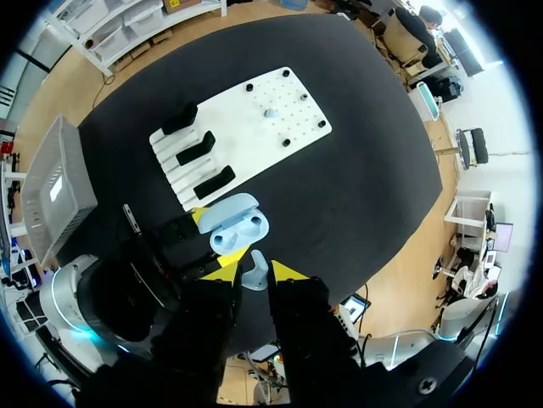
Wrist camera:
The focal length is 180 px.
**Question:** How far is the spot at column 178, row 229 from where the picture was taken? Tell me briefly.
**Answer:** It's 13.8 centimetres away.

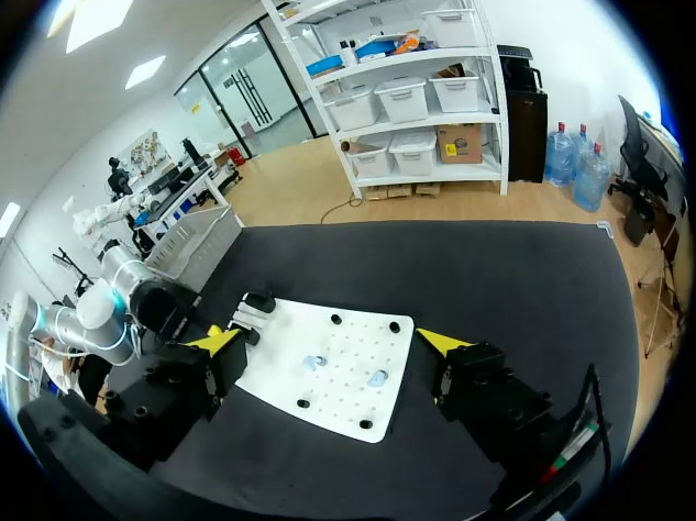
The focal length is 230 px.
**Question:** How far is the spot at column 501, row 321 from where the picture was taken? Tell me briefly.
**Answer:** It's 22.9 centimetres away.

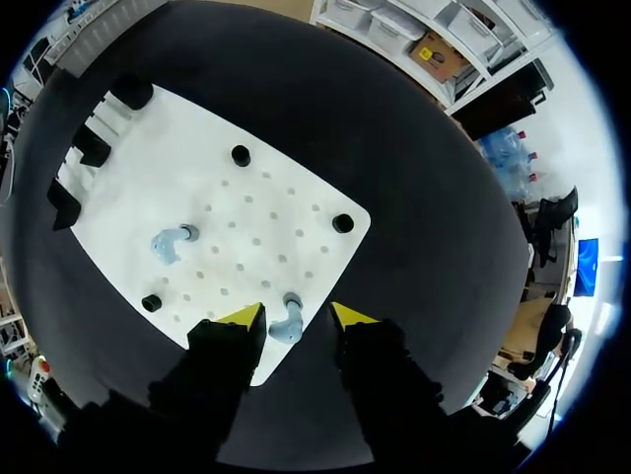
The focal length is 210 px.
**Question:** How far is the spot at column 318, row 115 from where the picture was taken? Tell me briefly.
**Answer:** It's 14.6 centimetres away.

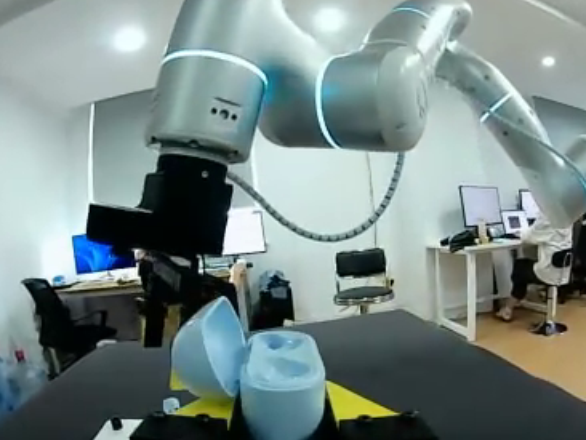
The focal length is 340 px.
**Question:** How far is the spot at column 255, row 98 from where the picture was taken? Tell me briefly.
**Answer:** It's 26.9 centimetres away.

